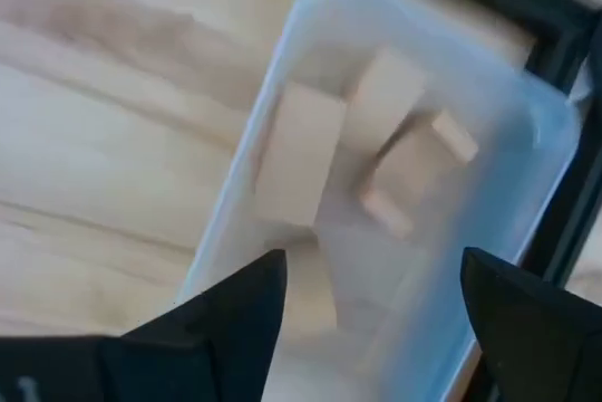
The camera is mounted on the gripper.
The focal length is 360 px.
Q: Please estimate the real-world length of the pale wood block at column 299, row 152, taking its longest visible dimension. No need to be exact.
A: I make the pale wood block at column 299, row 152 about 6cm.
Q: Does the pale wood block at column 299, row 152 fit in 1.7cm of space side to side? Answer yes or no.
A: no
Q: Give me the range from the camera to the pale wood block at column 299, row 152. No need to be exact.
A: It's about 16cm away.
